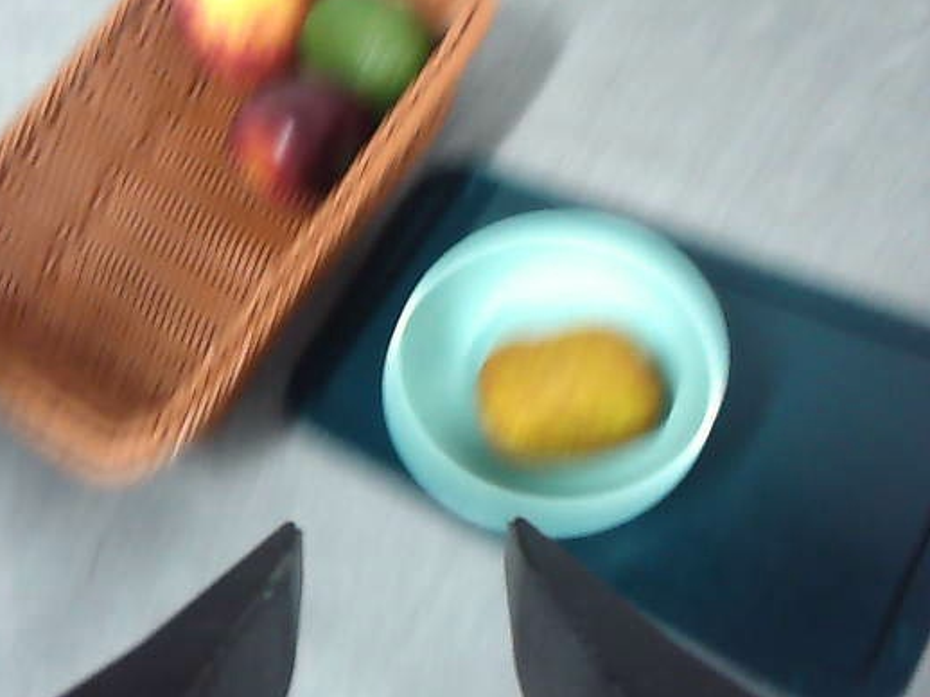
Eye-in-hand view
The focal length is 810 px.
How far does the fruit at [363, 40] sit to either side of the jaws? I need it in cm. A rough figure will do. Say it as you would aloud.

left by two centimetres

How far does the basket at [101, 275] sit to either side of the jaws? I need it in cm. A rough figure will do. Say it as you would aloud.

left by sixteen centimetres

How far does the black tray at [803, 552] sit to either side of the jaws? I need it in cm. A rough figure will do. Say it as you would aloud.

right by fifteen centimetres

How far does the bowl at [539, 273] sit to either side of the jaws? I need it in cm. A rough figure will do. Say it as you would aloud.

right by six centimetres

Is the basket beyond where the jaws end up after a 14 centimetres advance along their pointing direction? Return a boolean.

true

Looking at this photo, what's the depth of the fruit at [363, 40]? I need it in cm. A rough figure will do. Say it as you would aloud.

thirty-eight centimetres

Where does the black tray lie vertically with respect to the gripper's line of approach, according to the wrist camera? I need it in cm. A rough figure will do. Say it as you would aloud.

down by eleven centimetres

